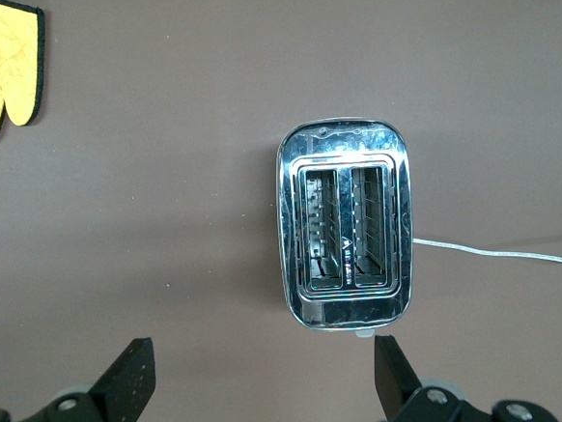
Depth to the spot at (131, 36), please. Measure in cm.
59.0cm
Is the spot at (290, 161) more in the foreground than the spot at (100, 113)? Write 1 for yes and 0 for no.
1
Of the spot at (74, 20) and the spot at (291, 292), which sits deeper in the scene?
the spot at (74, 20)
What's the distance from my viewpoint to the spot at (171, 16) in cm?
58.5cm
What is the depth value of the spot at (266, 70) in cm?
58.9cm
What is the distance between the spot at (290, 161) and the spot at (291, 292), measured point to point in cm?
15.2cm
